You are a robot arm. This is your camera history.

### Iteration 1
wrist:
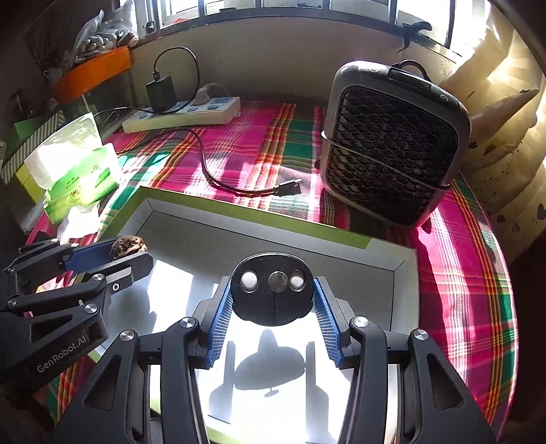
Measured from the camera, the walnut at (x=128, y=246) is 12.4 cm away.
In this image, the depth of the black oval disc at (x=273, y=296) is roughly 10.5 cm.

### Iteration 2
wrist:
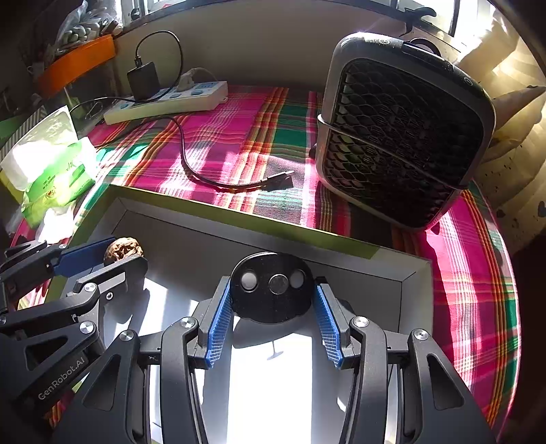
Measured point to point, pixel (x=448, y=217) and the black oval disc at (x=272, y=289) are 20.0 cm apart.
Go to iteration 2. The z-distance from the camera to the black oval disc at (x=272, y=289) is 10.6 cm.
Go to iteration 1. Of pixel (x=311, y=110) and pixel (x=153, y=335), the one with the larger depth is pixel (x=311, y=110).
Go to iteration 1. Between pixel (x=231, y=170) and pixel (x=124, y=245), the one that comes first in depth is pixel (x=124, y=245).
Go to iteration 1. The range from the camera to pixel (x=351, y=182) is 16.3 cm.
